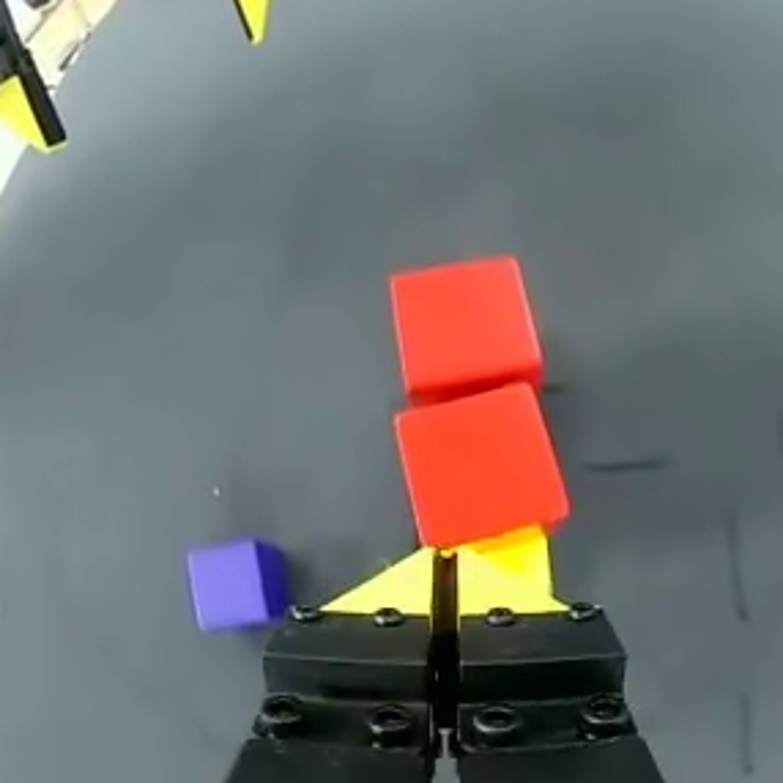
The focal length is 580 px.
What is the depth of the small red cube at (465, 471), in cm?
11.8
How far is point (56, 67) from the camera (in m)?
1.717
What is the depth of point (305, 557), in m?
0.219
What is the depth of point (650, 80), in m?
0.332
